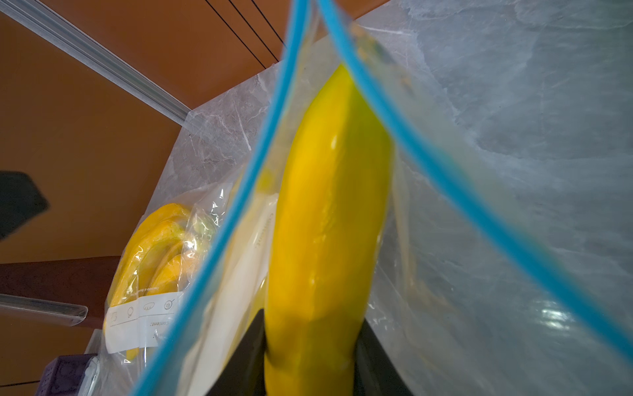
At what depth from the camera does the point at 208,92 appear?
0.583 m

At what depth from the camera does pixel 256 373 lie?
7.0 cm

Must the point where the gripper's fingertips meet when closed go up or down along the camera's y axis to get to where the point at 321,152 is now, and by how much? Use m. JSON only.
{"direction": "up", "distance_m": 0.063}

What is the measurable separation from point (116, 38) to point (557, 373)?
776mm

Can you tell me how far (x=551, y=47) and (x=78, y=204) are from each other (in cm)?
77.4

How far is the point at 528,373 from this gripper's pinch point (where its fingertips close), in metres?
0.123

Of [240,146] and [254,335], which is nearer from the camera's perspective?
[254,335]

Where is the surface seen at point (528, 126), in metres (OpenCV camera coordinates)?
(0.155, -0.044, 0.157)

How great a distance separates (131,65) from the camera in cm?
54.9

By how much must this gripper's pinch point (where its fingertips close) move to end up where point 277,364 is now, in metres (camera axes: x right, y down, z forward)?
(-0.011, 0.000, -0.025)

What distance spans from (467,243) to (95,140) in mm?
727

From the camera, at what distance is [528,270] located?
0.131 metres

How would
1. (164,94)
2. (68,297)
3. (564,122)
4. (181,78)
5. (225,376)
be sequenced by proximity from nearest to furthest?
(225,376) → (564,122) → (68,297) → (181,78) → (164,94)

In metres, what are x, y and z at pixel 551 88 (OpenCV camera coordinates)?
(0.172, -0.070, 0.158)

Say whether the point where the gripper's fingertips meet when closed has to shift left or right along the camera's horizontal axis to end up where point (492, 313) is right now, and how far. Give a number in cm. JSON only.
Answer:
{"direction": "right", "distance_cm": 10.9}

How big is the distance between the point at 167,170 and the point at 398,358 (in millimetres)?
613

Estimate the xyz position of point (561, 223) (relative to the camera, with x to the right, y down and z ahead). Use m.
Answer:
(0.148, 0.016, 0.130)

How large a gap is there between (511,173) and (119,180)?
28.52 inches

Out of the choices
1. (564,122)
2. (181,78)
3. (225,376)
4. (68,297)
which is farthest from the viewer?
(181,78)

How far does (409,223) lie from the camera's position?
7.05 inches

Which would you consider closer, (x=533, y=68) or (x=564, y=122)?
(x=564, y=122)

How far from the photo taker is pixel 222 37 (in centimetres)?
43.5

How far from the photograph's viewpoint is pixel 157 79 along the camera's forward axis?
22.69 inches

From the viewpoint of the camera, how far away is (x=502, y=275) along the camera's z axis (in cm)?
13.6

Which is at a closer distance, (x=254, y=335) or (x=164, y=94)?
(x=254, y=335)

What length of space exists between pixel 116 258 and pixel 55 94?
14.73 inches

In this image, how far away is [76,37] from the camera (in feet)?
1.587
